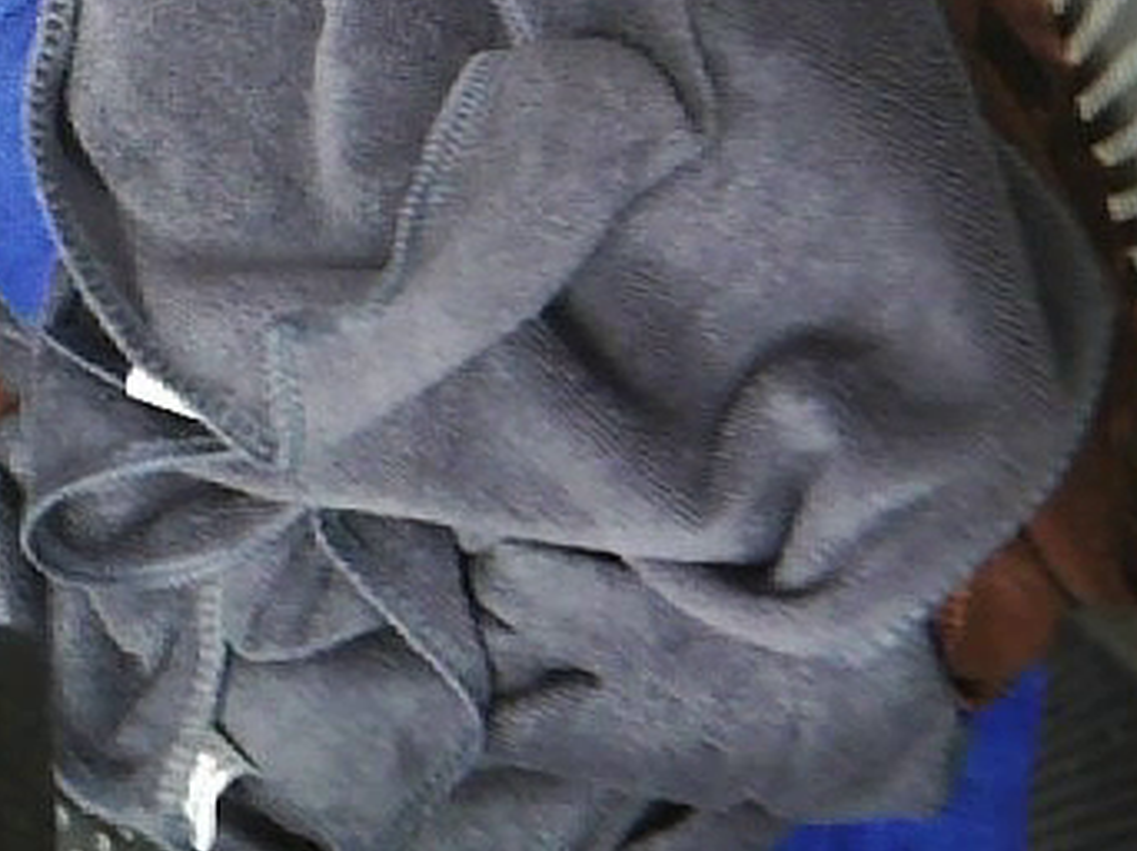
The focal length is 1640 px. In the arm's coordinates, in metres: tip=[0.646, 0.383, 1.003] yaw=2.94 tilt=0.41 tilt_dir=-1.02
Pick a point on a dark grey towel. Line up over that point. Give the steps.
Dark grey towel: at (516, 147)
Going straight down, the gripper lands at: (796, 433)
Error right in the picture ≈ -0.040 m
Error up in the picture ≈ 0.048 m
Picture right, in the arm's axes = (cos(yaw), sin(yaw)) = (cos(2.94), sin(2.94)) = (-0.980, 0.200)
Picture up, in the arm's axes = (-sin(yaw), cos(yaw)) = (-0.200, -0.980)
Move = error right × picture right + error up × picture up = -0.040 × (-0.980, 0.200) + 0.048 × (-0.200, -0.980) = (0.030, -0.055) m
New position = tip + move = (0.646, 0.383) + (0.030, -0.055) = (0.676, 0.328) m
Length of the move = √(0.030² + (-0.055)²) = 0.063 m
Lined up already (within 0.02 m)? 0.063 ≥ 0.02, so no
